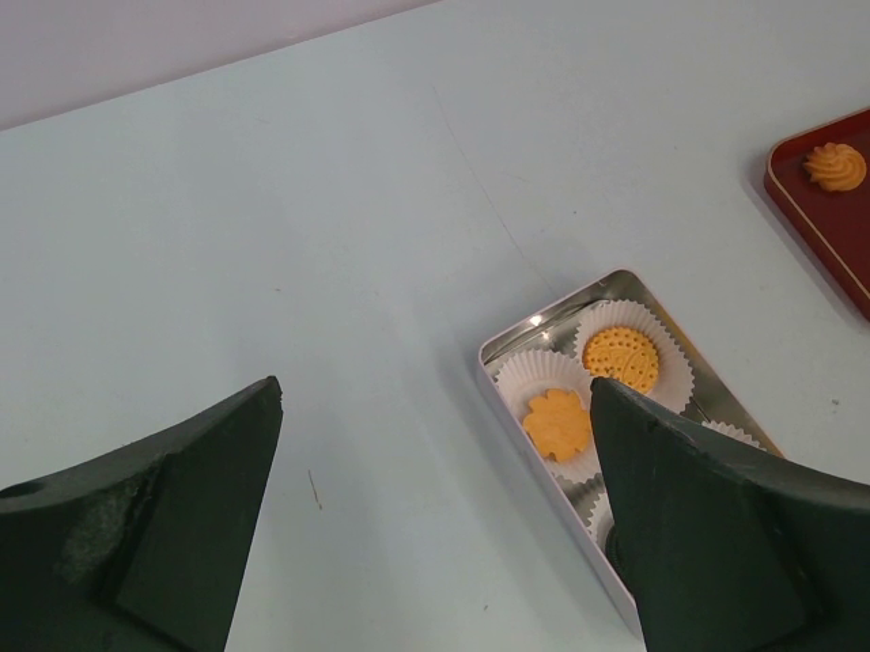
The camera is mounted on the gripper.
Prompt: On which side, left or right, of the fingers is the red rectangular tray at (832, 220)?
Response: right

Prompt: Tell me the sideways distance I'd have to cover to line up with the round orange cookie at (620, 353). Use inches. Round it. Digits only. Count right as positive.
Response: +5

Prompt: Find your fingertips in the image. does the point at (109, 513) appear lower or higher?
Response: lower

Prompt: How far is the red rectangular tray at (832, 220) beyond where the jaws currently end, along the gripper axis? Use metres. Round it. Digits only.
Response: 0.22

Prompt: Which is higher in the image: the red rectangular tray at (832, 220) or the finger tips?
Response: the red rectangular tray at (832, 220)

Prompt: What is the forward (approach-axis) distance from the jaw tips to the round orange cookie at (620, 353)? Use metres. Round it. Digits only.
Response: 0.12

